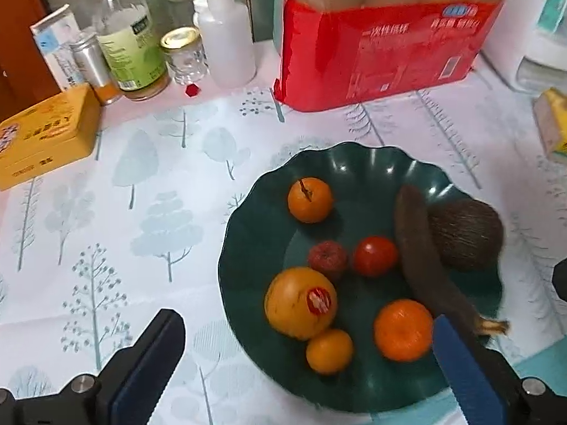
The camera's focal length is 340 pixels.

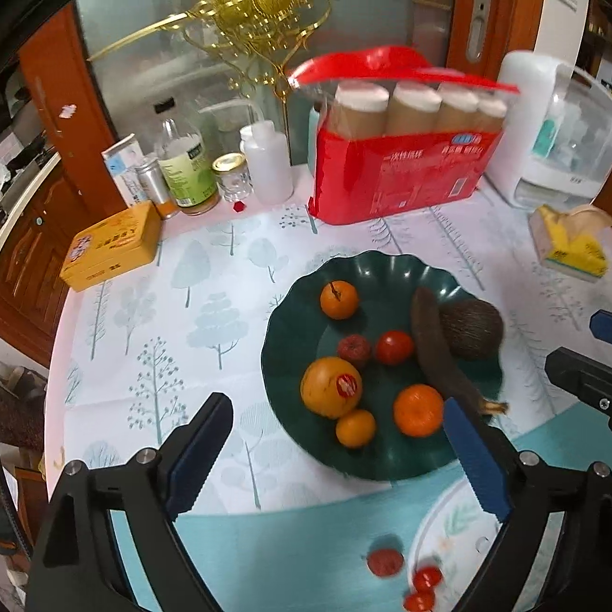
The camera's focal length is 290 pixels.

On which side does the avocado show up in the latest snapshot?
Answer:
right
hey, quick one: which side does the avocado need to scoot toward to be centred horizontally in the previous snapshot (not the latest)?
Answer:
left
